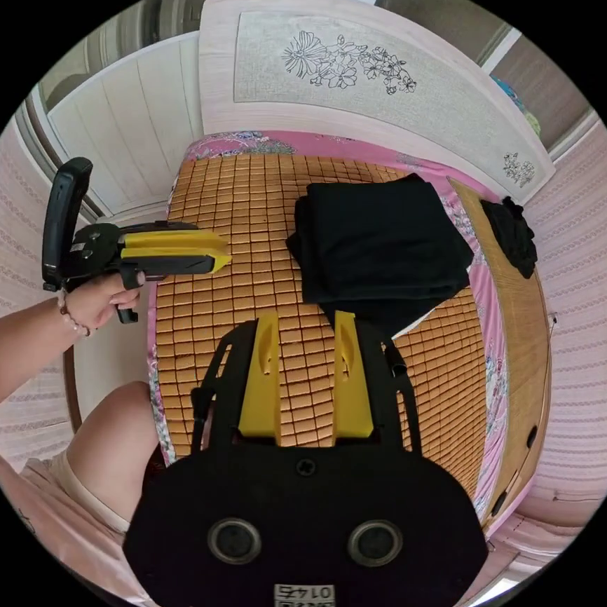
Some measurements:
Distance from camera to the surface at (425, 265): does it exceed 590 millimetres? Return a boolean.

False

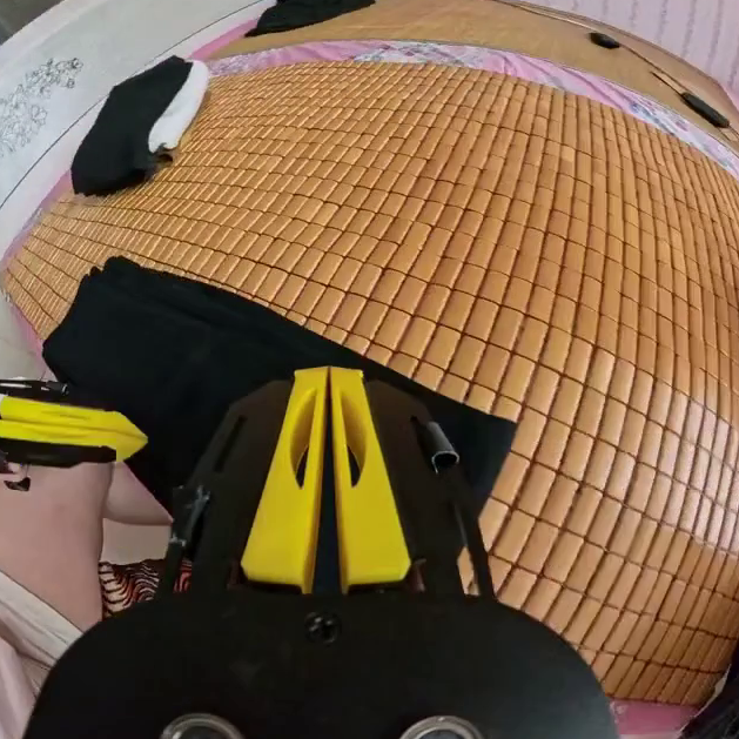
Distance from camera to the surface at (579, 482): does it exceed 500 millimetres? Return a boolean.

False

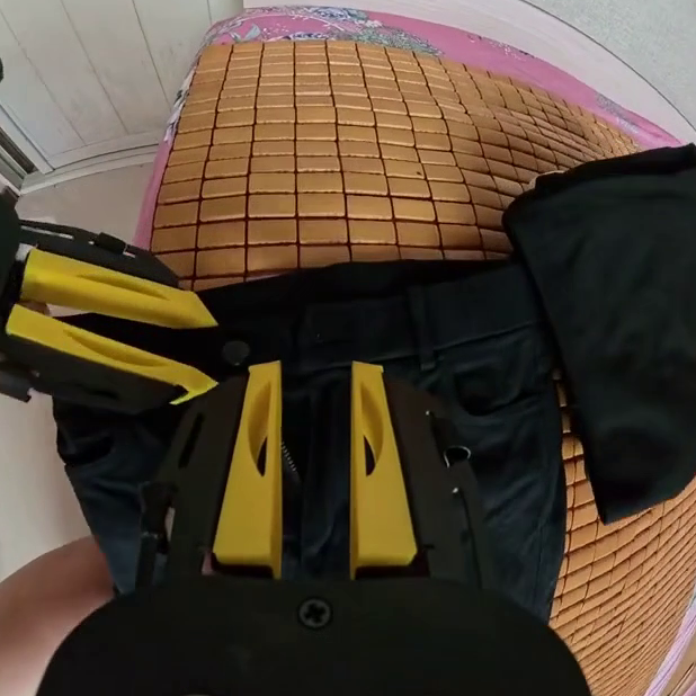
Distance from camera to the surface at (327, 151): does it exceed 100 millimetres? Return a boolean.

True

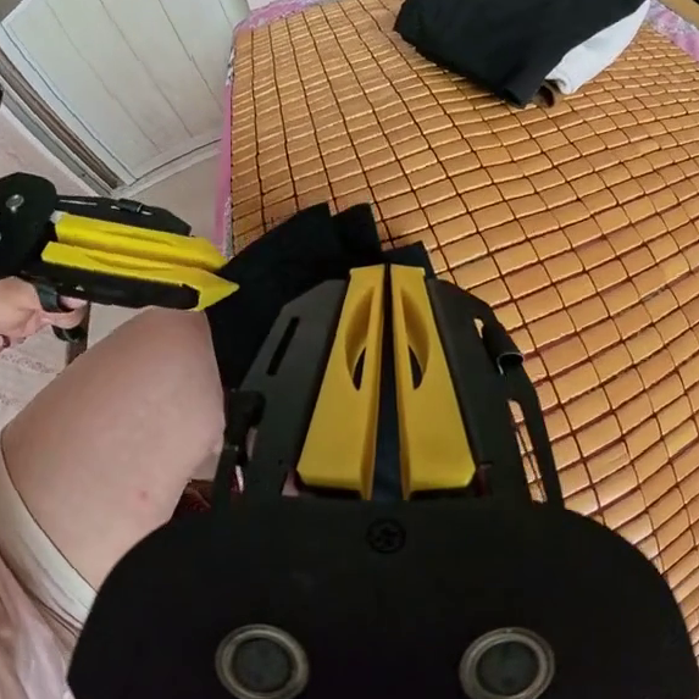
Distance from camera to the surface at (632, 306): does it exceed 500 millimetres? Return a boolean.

False

